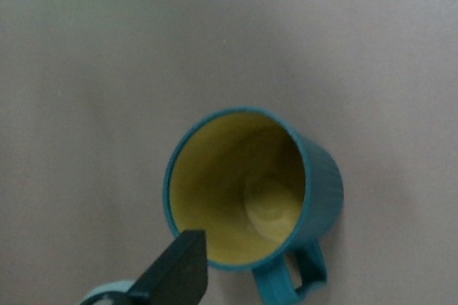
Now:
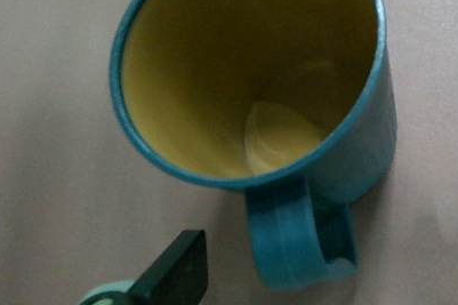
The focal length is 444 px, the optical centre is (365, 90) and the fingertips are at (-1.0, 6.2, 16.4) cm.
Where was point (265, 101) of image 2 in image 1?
[253, 176]
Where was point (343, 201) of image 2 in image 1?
[314, 237]
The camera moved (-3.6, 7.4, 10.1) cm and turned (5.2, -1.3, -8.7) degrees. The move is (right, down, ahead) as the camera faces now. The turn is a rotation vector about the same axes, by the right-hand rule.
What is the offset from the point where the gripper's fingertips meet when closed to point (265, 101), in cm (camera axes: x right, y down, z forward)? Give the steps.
Same point in image 1: (253, 176)
Lens distortion: small
Without the rotation = (253, 176) rotated by (-5.2, 1.3, 8.7) degrees = (247, 200)
Parallax in y = 200 − 101 = 99 px
Pixels from centre = 200 − 90 = 110 px
Depth = (focal length × move down − pixels from centre × move ahead) / parallax = (444 × 7.4 − 110 × 10.1) / 99 = (3285.6 − 1111) / 99 = 2174.6 / 99 = 22.0 cm
Right of the camera = (x − centre x) × depth / focal length = (265 − 365) × 22.0 / 444 = -5.0 cm
Down from the camera = (y − centre y) × depth / focal length = (101 − 90) × 22.0 / 444 = 0.5 cm
From the fingertips = (right, down, depth) − fingertips = (-5.0, 0.5, 22.0) − (-1.0, 6.2, 16.4) = (-4.0, -5.7, 5.6) cm
If I closed now, would that point be between the fingertips? no
